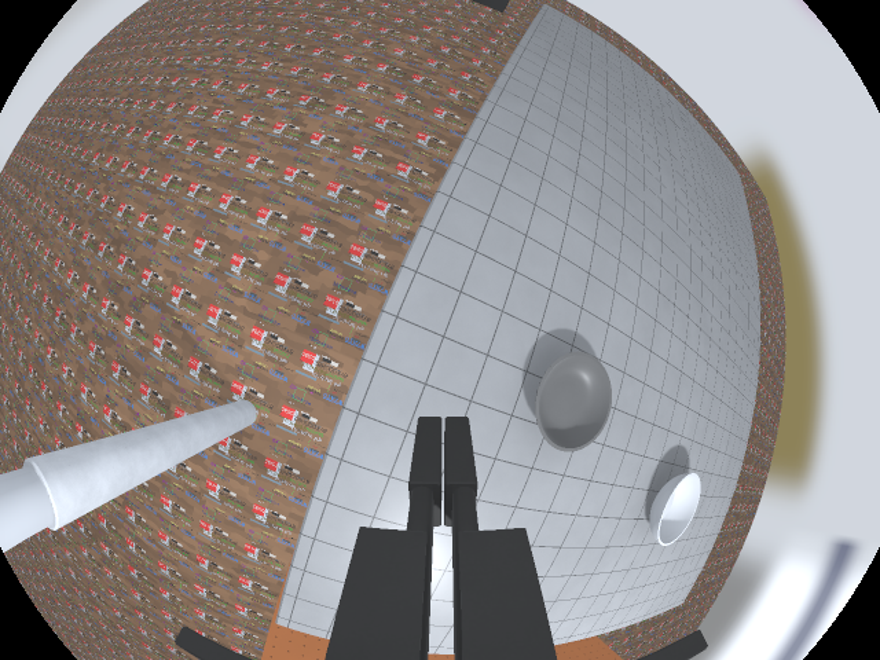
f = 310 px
remaining stroke from the fingertips to the bowl near <574, 402>	120 millimeters
the bowl near <675, 509> sideways correction	right: 311 millimeters
claw tip to the spot at pixel <503, 106> distance	343 millimeters
the bowl near <574, 402> sideways correction	right: 116 millimeters
left-right and up-down from the tool axis to the spot at pixel <508, 65>	right: 86 millimeters, up: 338 millimeters
Euclidean distance to the spot at pixel <583, 158> from fingertips	346 millimeters
